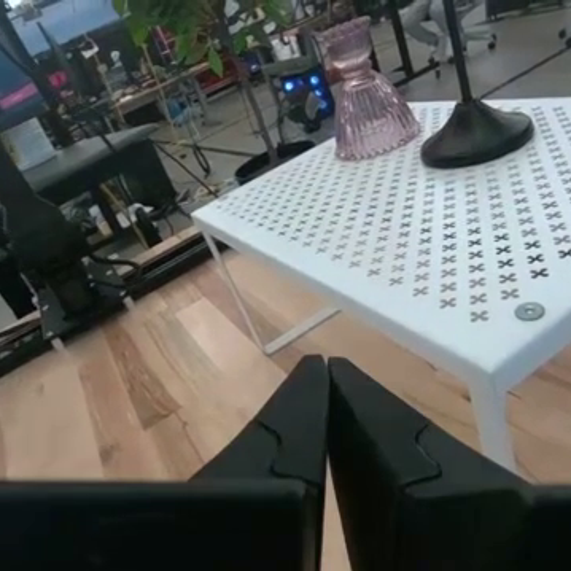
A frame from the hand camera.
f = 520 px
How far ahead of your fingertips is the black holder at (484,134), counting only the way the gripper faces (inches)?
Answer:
roughly 9.1 inches
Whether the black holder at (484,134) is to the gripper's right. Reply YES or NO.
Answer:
YES
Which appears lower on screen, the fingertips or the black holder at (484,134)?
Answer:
the fingertips
